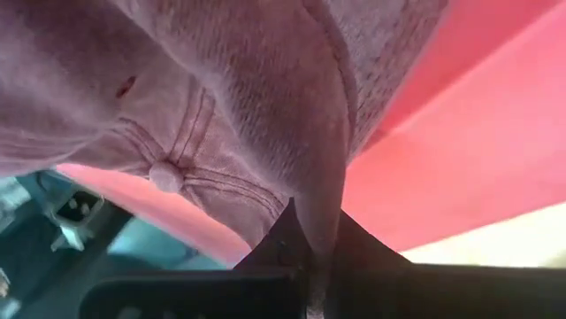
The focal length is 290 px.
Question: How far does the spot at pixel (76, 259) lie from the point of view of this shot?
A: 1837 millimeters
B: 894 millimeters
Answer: A

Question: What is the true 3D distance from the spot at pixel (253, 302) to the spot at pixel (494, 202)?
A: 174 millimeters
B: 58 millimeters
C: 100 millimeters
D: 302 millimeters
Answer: A

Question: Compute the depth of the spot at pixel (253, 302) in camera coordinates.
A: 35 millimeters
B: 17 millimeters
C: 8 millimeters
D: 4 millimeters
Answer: A

